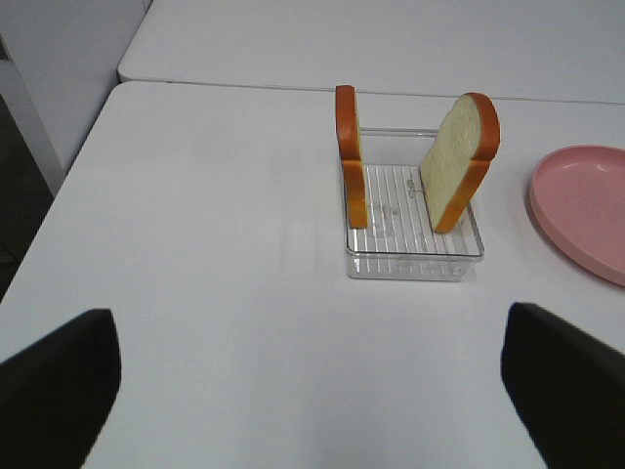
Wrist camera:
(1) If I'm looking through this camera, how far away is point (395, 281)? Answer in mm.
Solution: 493 mm
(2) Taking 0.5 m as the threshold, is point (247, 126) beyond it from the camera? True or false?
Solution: True
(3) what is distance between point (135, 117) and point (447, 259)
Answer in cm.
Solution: 44.6 cm
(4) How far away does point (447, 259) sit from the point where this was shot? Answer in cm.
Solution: 46.2 cm
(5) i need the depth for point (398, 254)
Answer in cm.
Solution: 45.7 cm
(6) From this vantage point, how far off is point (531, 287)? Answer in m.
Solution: 0.496 m
